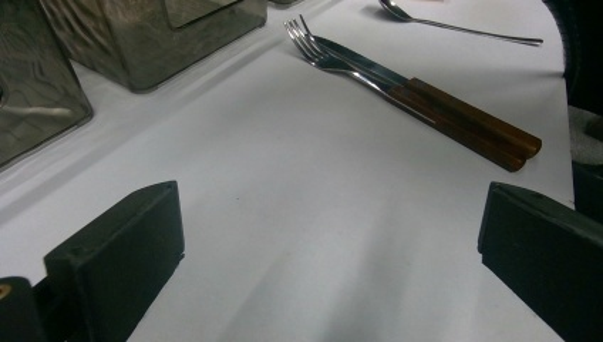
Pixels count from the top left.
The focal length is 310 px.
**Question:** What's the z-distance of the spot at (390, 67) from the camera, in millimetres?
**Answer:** ~265 mm

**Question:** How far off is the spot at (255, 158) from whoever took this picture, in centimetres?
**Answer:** ~18.2 cm

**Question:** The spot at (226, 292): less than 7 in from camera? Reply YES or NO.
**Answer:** YES

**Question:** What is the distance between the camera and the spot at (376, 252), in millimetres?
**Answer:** ~151 mm

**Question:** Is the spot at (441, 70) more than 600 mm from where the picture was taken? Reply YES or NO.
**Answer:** NO

